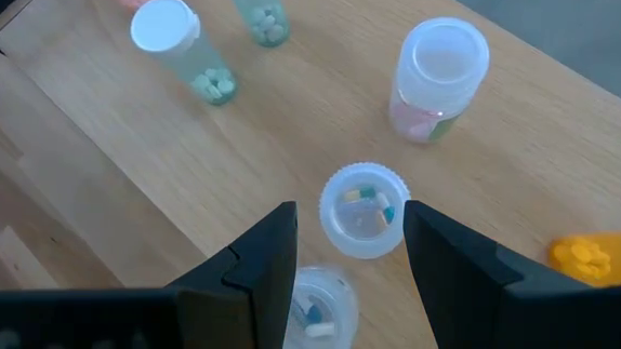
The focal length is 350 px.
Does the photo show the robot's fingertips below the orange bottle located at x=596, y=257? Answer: No.
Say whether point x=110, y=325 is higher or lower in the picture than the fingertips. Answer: Point x=110, y=325 is lower in the picture.
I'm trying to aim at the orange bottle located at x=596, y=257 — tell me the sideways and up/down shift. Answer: You'd go 10.5 centimeters to the right and 3.7 centimeters down.
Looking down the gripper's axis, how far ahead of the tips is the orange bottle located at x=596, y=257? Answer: Around 2.7 centimeters forward.
